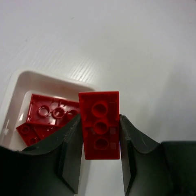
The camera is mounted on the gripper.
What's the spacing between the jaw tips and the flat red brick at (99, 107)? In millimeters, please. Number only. 23
